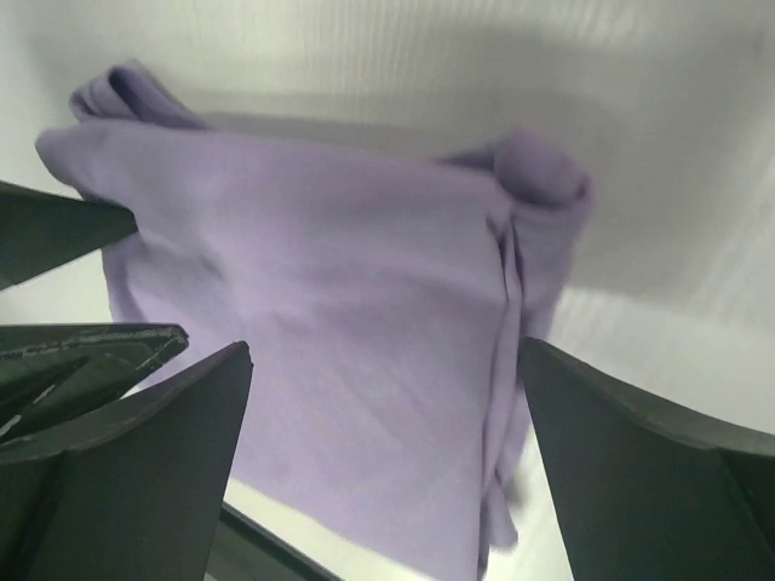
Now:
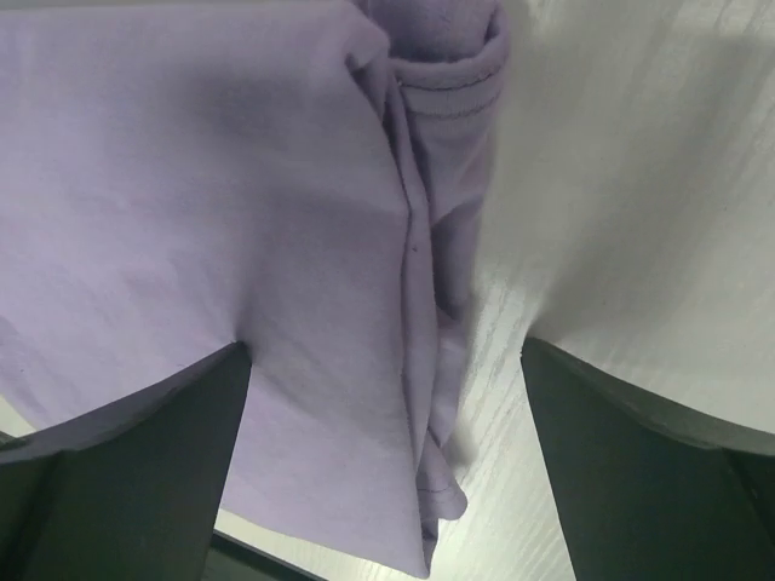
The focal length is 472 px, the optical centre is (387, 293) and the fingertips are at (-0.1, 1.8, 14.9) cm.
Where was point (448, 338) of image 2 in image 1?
[520, 394]
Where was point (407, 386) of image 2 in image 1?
[486, 429]
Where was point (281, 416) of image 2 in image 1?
[377, 442]
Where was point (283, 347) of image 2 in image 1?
[392, 388]
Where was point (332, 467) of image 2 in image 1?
[411, 488]
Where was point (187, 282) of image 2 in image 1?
[324, 328]
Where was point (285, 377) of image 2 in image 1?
[387, 410]
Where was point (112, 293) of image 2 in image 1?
[260, 327]
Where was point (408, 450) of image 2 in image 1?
[478, 482]
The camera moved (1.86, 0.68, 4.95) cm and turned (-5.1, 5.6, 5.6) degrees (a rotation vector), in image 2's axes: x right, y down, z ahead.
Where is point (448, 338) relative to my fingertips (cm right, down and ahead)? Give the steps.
Same point in image 1: (520, 394)
Lens distortion: small
Corrected for the turn = (520, 394) rotated by (5.1, -5.6, -5.6) degrees = (477, 338)
Disparity in x = 477 − 448 = 29 px
Pixels from centre = 477 − 387 = 90 px
Depth = (focal length × move right − pixels from centre × move ahead) ÷ disparity = (472 × 1.86 − 90 × 4.95) ÷ 29 = (877.92 − 445.5) ÷ 29 = 432.42 ÷ 29 = 14.9 cm
Right of the camera = (x − centre x) × depth ÷ focal length = (448 − 387) × 14.9 ÷ 472 = 1.9 cm
Down from the camera = (y − centre y) × depth ÷ focal length = (338 − 293) × 14.9 ÷ 472 = 1.4 cm
Offset = (right, down, depth) − fingertips = (1.9, 1.4, 14.9) − (-0.1, 1.8, 14.9) = (2.0, -0.4, 0.0) cm
Is that point where the fingertips would close? maybe
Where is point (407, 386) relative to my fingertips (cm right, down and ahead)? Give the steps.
Same point in image 1: (486, 429)
Lens distortion: small
Corrected for the turn = (486, 429) rotated by (5.1, -5.6, -5.6) degrees = (447, 375)
Disparity in x = 447 − 407 = 40 px
Pixels from centre = 447 − 387 = 60 px
Depth = (focal length × move right − pixels from centre × move ahead) ÷ disparity = (472 × 1.86 − 60 × 4.95) ÷ 40 = (877.92 − 297) ÷ 40 = 580.92 ÷ 40 = 14.5 cm
Right of the camera = (x − centre x) × depth ÷ focal length = (407 − 387) × 14.5 ÷ 472 = 0.6 cm
Down from the camera = (y − centre y) × depth ÷ focal length = (386 − 293) × 14.5 ÷ 472 = 2.9 cm
Offset = (right, down, depth) − fingertips = (0.6, 2.9, 14.5) − (-0.1, 1.8, 14.9) = (0.7, 1.1, -0.4) cm
Is that point where the fingertips would close? yes
